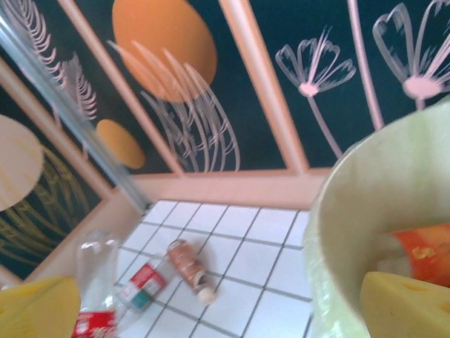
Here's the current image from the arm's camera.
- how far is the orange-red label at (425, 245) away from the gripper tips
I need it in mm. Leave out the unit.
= 266
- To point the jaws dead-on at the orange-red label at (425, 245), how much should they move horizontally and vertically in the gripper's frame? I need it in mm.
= right 196, down 102
